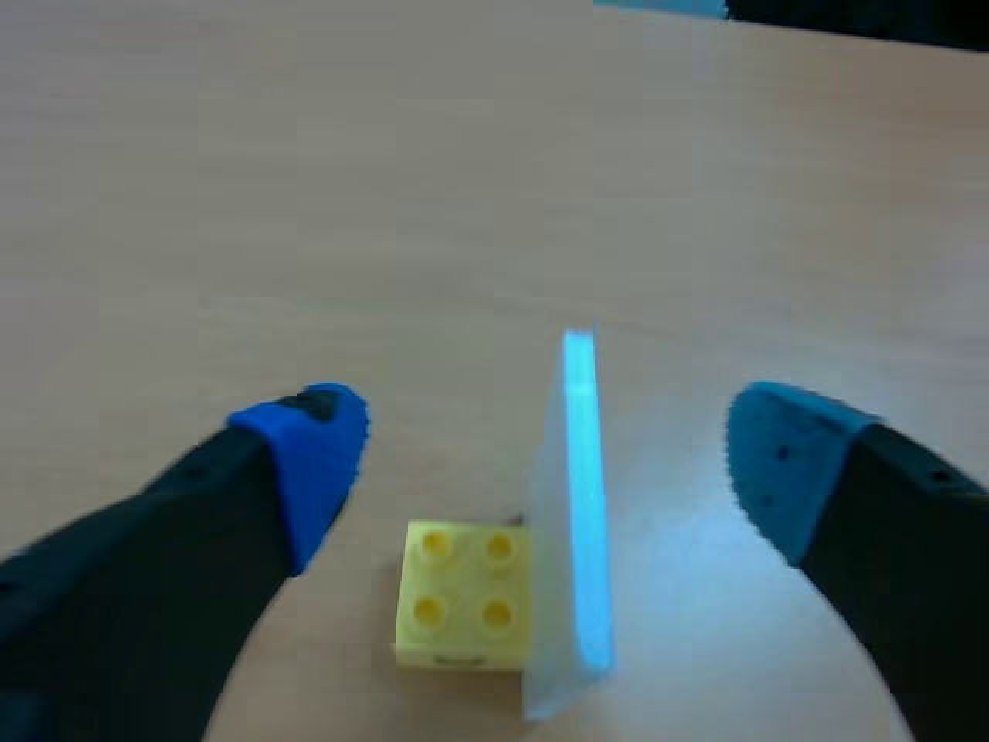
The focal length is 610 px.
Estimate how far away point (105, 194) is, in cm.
25.3
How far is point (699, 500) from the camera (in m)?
0.197
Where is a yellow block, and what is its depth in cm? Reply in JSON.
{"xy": [459, 617], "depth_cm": 15.7}
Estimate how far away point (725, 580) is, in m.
0.183
